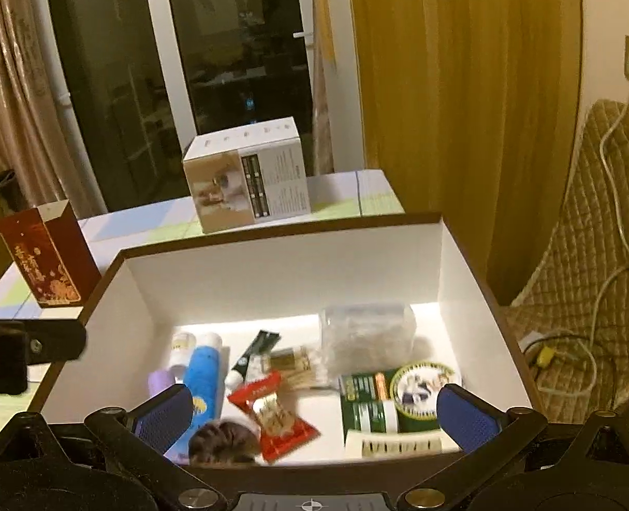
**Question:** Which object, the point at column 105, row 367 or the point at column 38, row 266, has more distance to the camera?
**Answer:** the point at column 38, row 266

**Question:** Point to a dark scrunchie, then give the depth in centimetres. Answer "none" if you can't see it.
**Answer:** column 222, row 441, 27.6 cm

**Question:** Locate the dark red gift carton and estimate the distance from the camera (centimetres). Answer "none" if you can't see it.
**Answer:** column 48, row 260, 45.7 cm

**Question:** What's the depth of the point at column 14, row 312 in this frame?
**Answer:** 51.5 cm

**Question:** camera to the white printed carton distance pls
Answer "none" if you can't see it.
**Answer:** 57.8 cm

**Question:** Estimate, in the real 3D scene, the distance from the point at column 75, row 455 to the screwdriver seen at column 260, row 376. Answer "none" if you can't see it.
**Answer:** none

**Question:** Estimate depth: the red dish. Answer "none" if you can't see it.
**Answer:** none

